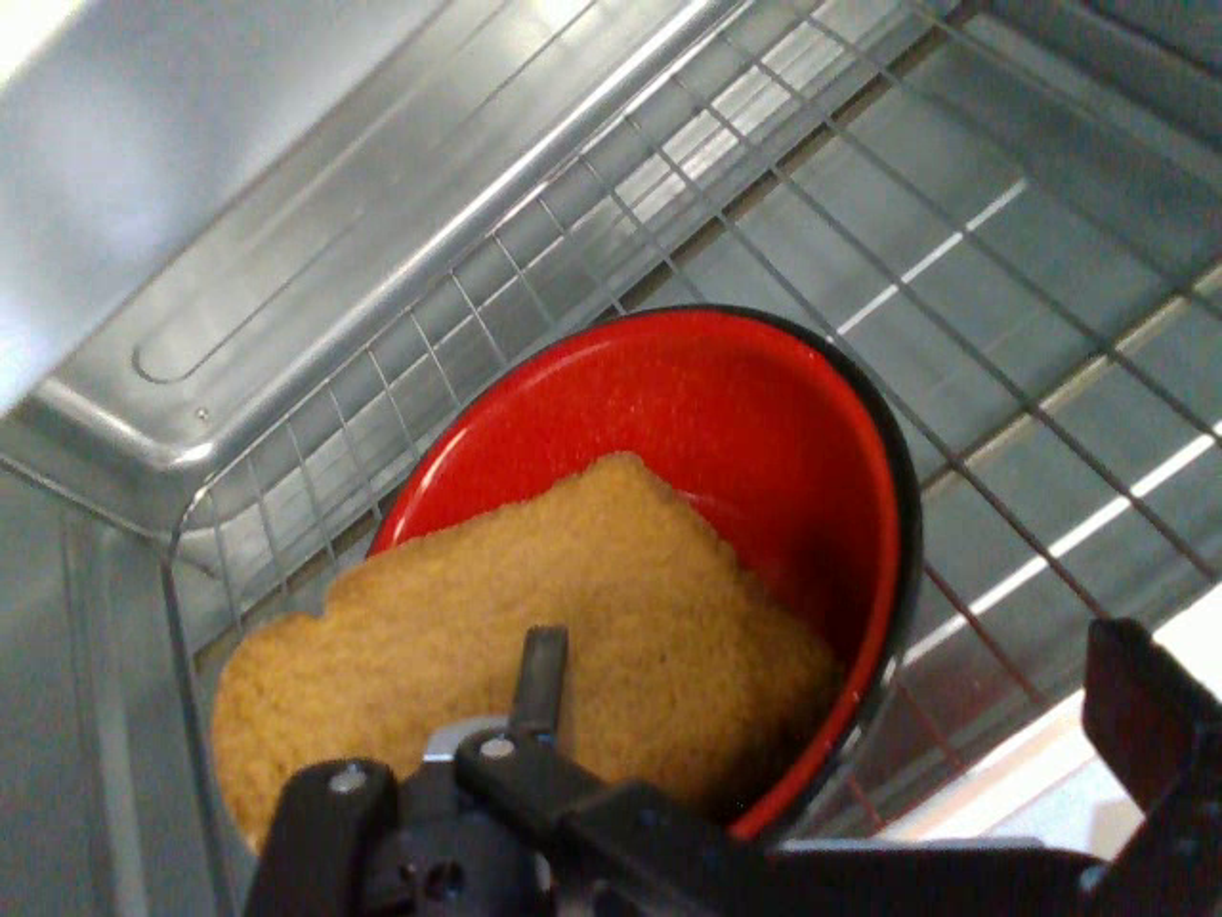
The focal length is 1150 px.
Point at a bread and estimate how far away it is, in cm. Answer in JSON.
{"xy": [697, 686], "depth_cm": 26.1}
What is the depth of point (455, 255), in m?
0.47
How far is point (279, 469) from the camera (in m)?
0.48
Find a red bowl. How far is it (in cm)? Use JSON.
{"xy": [745, 411], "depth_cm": 29.7}
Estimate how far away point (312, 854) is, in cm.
11.1
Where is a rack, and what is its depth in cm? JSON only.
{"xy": [888, 176], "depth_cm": 39.2}
